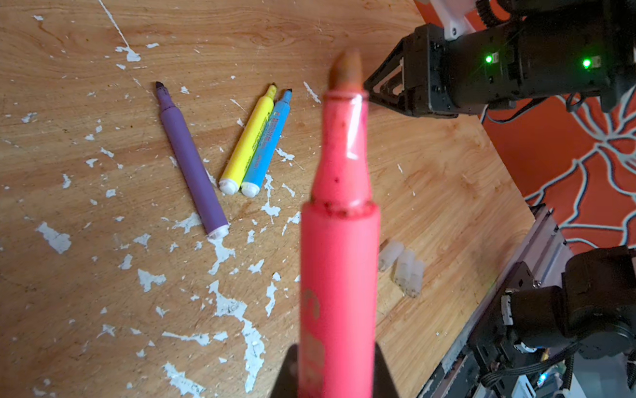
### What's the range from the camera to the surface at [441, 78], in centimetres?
26.6

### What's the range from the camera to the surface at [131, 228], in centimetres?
21.7

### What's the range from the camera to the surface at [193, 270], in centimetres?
23.1

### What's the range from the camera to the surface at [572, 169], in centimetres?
58.6

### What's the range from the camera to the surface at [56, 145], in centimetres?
20.8

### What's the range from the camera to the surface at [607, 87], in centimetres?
19.8

